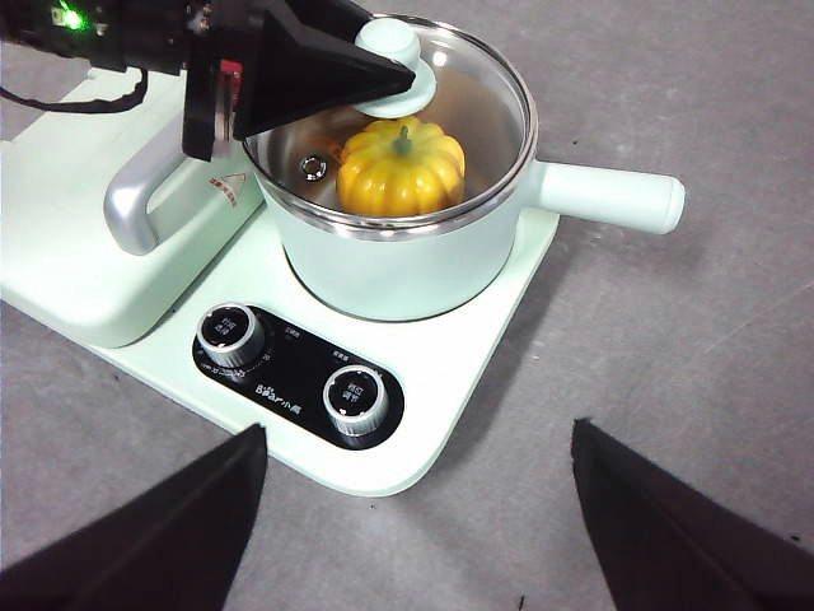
Operator: Are the gripper and the pumpkin aligned to within 4.8 centimetres? (Y/N)
Robot: Y
Operator: Give the horizontal offset in the image from the fingertips to the lid. A rough figure will do. Say it as you would aloud.
Robot: right by four centimetres
Operator: Camera distance of the pumpkin? A rough figure will do. Say it as you would aloud.
Robot: thirty-four centimetres
Operator: Tell me the gap between the fingertips and the small steamer. A rough figure will do. Say it as you would aloud.
Robot: eighteen centimetres
Operator: Along the approach axis only, how far from the fingertips to the lid? A rough figure will do. Say it as you would aloud.
Robot: twenty-four centimetres
